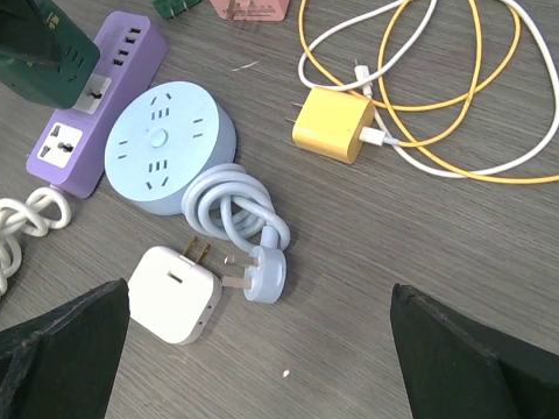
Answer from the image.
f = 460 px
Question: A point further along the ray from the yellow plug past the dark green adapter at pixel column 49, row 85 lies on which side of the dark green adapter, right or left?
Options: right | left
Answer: left

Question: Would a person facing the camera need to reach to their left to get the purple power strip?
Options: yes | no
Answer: no

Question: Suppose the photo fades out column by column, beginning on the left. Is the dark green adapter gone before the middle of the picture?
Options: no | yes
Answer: yes

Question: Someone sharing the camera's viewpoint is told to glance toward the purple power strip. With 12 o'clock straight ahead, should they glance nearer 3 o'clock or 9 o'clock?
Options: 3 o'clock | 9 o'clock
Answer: 9 o'clock

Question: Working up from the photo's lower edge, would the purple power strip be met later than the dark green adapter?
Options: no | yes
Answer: no

